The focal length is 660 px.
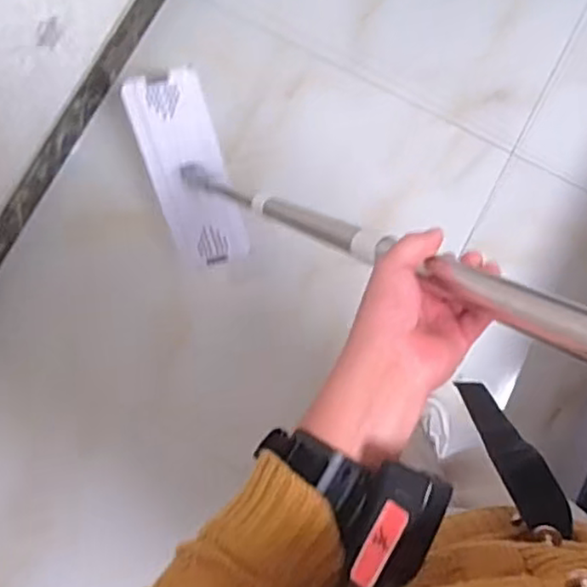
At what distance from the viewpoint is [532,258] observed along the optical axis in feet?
4.125

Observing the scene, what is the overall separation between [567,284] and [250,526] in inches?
42.20

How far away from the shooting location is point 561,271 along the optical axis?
124.0 centimetres

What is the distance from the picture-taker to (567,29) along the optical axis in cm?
123.2

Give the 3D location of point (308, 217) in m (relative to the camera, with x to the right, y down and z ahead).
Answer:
(0.035, -0.157, 1.335)

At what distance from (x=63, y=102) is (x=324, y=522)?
1.082 meters

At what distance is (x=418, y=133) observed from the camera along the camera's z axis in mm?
1297

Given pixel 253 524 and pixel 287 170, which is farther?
pixel 287 170

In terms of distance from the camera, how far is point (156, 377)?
4.289ft

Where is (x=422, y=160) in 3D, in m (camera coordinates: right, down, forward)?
(0.263, -0.271, 1.297)

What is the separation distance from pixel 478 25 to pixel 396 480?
1.240 m

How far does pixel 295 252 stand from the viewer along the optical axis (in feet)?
4.358

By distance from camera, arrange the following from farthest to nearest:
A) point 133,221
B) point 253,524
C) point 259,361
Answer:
point 259,361
point 133,221
point 253,524

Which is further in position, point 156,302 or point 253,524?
point 156,302

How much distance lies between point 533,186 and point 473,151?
0.138 m

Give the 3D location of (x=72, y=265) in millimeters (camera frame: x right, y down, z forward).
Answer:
(-373, -54, 1219)

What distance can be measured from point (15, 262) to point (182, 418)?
1.361 feet

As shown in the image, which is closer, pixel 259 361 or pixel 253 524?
pixel 253 524

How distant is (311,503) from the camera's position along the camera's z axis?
13.03 inches

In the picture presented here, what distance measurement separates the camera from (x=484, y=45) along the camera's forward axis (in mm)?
1302

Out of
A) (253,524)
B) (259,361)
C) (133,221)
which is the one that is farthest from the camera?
(259,361)

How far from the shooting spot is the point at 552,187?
3.994ft

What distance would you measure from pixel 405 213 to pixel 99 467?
2.422 feet
